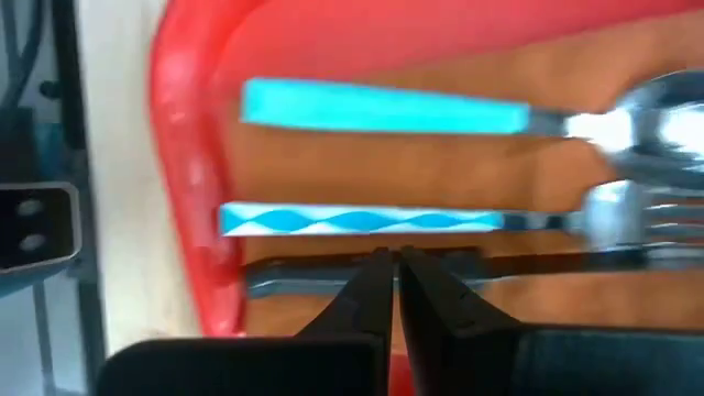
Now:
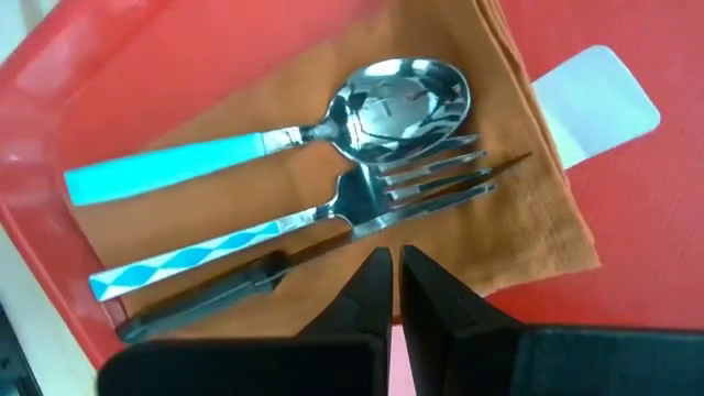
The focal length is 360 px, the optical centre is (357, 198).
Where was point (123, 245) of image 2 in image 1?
[272, 182]
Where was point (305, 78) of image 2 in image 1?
[598, 61]
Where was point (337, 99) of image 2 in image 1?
[633, 96]
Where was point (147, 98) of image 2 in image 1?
[369, 26]
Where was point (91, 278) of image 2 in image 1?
[226, 206]
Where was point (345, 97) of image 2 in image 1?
[655, 98]
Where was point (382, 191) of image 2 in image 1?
[651, 221]
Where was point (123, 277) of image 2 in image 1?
[267, 218]
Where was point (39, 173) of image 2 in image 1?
[203, 72]
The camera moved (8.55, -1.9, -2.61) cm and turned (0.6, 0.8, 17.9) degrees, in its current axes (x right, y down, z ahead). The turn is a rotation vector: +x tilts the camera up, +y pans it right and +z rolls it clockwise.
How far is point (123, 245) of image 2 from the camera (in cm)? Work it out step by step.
Match in image 1: (272, 182)
Lens distortion: small
Corrected for the turn = (272, 182) rotated by (-0.6, -0.8, -17.9) degrees = (267, 213)
Parallax in x = 267 - 123 = 144 px
Pixels from centre = 267 - 357 = -90 px
Depth = (focal length * move right - pixels from centre * move ahead) / parallax = (360 * 8.55 - (-90) * (-2.61)) / 144 = (3078 - 234.9) / 144 = 2843.1 / 144 = 19.7 cm
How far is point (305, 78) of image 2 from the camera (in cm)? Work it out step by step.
Match in image 1: (598, 61)
Lens distortion: small
Corrected for the turn = (598, 61) rotated by (-0.6, -0.8, -17.9) degrees = (537, 1)
Parallax in x = 537 - 305 = 232 px
Pixels from centre = 537 - 357 = 180 px
Depth = (focal length * move right - pixels from centre * move ahead) / parallax = (360 * 8.55 - 180 * (-2.61)) / 232 = (3078 - (-469.8)) / 232 = 3547.8 / 232 = 15.3 cm
